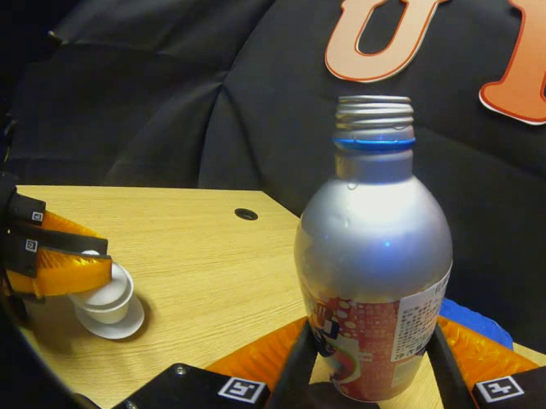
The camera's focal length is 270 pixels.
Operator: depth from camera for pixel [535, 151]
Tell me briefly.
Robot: From where the picture was taken, pixel [535, 151] is about 208 mm away.
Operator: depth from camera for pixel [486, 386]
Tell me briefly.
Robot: From where the picture was taken, pixel [486, 386] is about 43 mm away.
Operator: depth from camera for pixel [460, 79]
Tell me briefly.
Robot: From where the picture was taken, pixel [460, 79] is about 281 mm away.
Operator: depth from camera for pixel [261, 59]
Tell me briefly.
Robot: From where the picture was taken, pixel [261, 59] is about 644 mm away.
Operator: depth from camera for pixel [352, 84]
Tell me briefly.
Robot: From where the picture was taken, pixel [352, 84] is about 444 mm away.
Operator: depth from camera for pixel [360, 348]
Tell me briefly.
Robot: From where the picture was taken, pixel [360, 348] is about 84 mm away.
